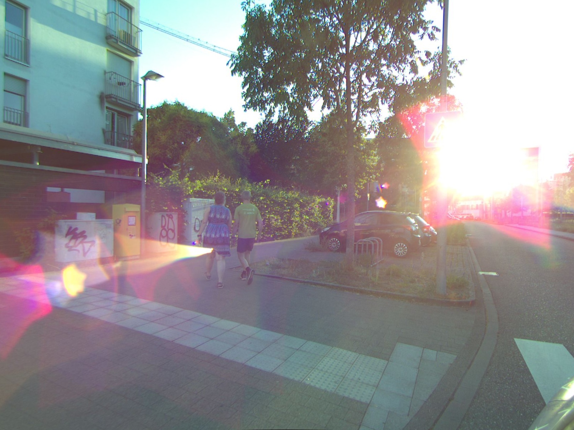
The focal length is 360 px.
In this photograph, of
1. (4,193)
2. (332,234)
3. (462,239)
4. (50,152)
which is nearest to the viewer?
(4,193)

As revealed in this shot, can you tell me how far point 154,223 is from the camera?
30.5 feet

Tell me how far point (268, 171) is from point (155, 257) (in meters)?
12.1

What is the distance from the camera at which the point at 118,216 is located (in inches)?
332

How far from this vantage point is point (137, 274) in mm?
6889

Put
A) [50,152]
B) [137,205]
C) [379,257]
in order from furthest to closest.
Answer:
[379,257] → [137,205] → [50,152]

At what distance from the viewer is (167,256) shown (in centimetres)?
921

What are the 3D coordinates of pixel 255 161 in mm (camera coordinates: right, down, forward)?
(-1756, -2941, 20172)

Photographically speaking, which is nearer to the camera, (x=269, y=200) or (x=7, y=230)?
(x=7, y=230)

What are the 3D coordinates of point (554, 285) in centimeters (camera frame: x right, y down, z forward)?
(570, 144, 759)

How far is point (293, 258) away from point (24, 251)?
5904mm

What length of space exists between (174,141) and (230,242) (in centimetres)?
1050

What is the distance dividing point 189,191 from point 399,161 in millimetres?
12273

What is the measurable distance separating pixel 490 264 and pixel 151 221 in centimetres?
987

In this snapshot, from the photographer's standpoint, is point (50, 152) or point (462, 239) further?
point (462, 239)

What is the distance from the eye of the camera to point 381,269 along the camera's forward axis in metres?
8.17

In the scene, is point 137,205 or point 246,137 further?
point 246,137

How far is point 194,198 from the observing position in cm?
1047

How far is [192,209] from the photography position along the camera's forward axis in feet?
33.8

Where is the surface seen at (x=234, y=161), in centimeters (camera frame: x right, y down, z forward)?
(-253, -252, 1722)

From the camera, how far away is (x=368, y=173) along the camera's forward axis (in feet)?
105

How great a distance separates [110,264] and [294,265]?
4.14 metres

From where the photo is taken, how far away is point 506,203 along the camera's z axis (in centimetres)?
6603
